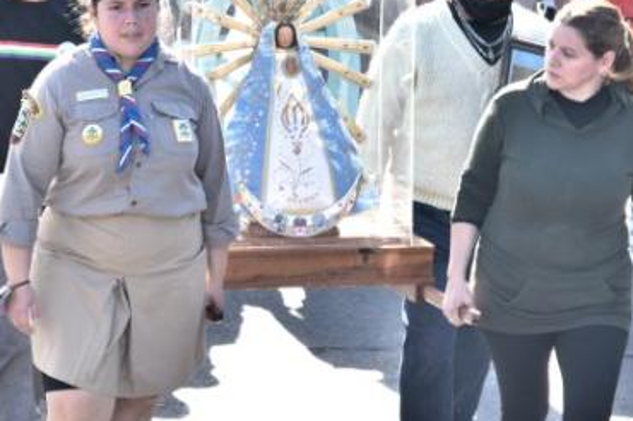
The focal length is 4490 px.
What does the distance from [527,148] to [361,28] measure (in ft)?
3.74

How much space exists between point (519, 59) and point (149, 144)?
6.50ft

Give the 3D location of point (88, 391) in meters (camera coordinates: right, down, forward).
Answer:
(-0.66, 0.52, 12.91)

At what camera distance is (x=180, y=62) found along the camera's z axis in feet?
42.6

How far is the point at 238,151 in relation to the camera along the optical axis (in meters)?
14.0

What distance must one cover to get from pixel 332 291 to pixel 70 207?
256 inches

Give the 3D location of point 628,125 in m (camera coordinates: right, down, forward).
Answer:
(0.92, -0.25, 13.27)

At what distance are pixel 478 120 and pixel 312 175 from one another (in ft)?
2.32

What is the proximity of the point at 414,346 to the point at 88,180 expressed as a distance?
2019 millimetres

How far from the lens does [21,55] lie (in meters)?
14.2

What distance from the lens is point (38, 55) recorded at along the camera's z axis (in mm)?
14214

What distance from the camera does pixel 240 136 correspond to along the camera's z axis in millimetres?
13963

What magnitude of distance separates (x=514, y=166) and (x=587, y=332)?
0.53 meters

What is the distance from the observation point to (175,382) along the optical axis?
517 inches

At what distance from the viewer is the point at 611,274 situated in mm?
13257

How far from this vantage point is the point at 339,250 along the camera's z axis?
44.5 feet

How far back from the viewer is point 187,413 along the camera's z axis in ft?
53.5

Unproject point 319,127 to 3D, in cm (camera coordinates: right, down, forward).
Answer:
(1, -26, 1400)
